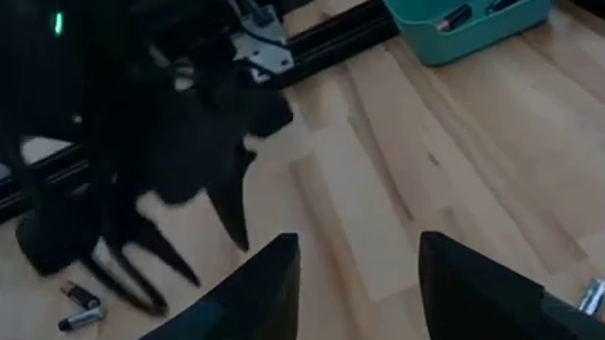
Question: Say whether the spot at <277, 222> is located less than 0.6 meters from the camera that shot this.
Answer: yes

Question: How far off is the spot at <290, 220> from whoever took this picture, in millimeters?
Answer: Around 411 millimeters.

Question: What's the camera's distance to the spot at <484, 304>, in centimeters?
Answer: It's 7.2 centimeters away.

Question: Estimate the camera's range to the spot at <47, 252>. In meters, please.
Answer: Depth: 0.259 meters.

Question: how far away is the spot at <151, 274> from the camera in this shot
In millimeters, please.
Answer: Roughly 432 millimeters.

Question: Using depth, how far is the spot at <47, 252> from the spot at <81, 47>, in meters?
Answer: About 0.113 meters apart.

